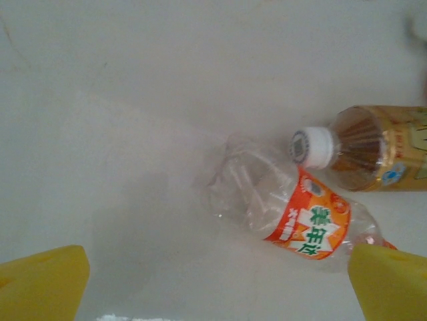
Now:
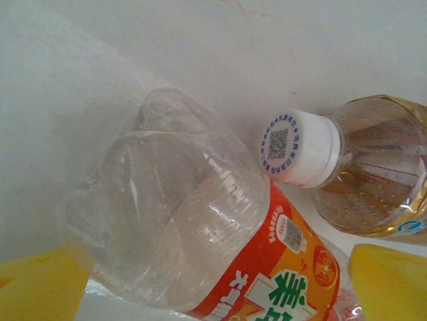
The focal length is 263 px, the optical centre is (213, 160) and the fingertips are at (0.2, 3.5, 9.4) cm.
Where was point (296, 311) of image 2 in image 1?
[327, 227]
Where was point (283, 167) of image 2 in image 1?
[303, 159]
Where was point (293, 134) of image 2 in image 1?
[305, 140]
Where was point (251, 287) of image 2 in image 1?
[299, 216]
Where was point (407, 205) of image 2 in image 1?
[380, 162]
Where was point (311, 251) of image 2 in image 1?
[328, 196]
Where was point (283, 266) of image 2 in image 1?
[313, 203]
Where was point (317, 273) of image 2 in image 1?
[335, 206]
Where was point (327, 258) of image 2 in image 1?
[340, 200]
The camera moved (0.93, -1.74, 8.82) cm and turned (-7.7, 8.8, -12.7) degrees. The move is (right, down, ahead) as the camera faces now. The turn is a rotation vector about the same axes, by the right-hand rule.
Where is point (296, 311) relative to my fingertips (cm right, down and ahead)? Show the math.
Same point in image 1: (327, 227)
Lens distortion: small
Without the rotation = (327, 227) rotated by (7.7, -8.8, 12.7) degrees = (267, 206)
Parallax in y = 206 - 311 = -105 px
Pixels from centre = 206 - 160 = 46 px
Depth = (focal length * move down - pixels from centre * move ahead) / parallax = (263 * (-1.74) - 46 * 8.82) / (-105) = (-457.62 - 405.72) / (-105) = -863.34 / (-105) = 8.2 cm
Right of the camera = (x - centre x) * depth / focal length = (296 - 213) * 8.2 / 263 = 2.6 cm
Down from the camera = (y - centre y) * depth / focal length = (311 - 160) * 8.2 / 263 = 4.7 cm
From the fingertips = (right, down, depth) - fingertips = (2.6, 4.7, 8.2) - (0.2, 3.5, 9.4) = (2.4, 1.2, -1.2) cm
Is that point where the fingertips would close? maybe
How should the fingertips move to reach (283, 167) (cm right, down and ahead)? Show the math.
Same point in image 1: (303, 159)
Lens distortion: small
Without the rotation = (303, 159) rotated by (7.7, -8.8, 12.7) degrees = (262, 139)
Parallax in y = 139 - 167 = -28 px
Pixels from centre = 139 - 160 = -21 px
Depth = (focal length * move down - pixels from centre * move ahead) / parallax = (263 * (-1.74) - (-21) * 8.82) / (-28) = (-457.62 - (-185.22)) / (-28) = -272.4 / (-28) = 9.7 cm
Right of the camera = (x - centre x) * depth / focal length = (283 - 213) * 9.7 / 263 = 2.6 cm
Down from the camera = (y - centre y) * depth / focal length = (167 - 160) * 9.7 / 263 = 0.3 cm
From the fingertips = (right, down, depth) - fingertips = (2.6, 0.3, 9.7) - (0.2, 3.5, 9.4) = (2.4, -3.2, 0.3) cm
Is that point where the fingertips would close? no
